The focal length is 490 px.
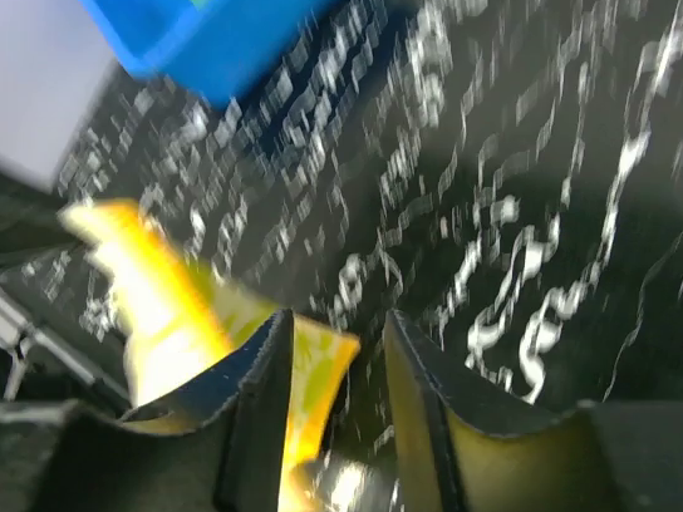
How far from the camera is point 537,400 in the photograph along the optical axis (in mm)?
360

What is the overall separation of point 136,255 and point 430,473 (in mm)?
187

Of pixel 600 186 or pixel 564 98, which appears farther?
pixel 564 98

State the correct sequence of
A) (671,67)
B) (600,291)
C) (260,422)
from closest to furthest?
(260,422)
(600,291)
(671,67)

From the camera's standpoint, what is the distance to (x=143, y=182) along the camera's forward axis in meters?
0.639

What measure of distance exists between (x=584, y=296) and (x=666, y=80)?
7.41 inches

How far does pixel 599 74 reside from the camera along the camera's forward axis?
41.3 centimetres

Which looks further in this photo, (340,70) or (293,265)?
(340,70)

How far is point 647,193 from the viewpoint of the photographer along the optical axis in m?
0.369

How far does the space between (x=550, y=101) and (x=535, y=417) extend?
41.6 centimetres

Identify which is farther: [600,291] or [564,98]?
[564,98]

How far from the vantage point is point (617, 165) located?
1.264 feet

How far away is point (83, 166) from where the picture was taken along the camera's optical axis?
2.338 feet

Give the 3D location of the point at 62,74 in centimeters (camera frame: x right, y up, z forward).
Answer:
(-42.1, 27.3, 73.5)

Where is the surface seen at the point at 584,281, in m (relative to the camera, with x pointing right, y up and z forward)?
(0.185, -0.020, 0.371)

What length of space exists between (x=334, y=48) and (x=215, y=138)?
0.179 m

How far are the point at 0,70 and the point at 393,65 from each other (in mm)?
557

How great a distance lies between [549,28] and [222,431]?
49.0 cm

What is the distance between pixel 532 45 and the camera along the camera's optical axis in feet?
1.475

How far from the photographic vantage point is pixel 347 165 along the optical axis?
1.648 feet

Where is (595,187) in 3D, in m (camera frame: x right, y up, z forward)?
(0.202, 0.054, 0.388)

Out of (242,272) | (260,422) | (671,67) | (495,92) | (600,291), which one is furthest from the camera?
(242,272)

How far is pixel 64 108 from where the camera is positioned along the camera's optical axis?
0.751 metres
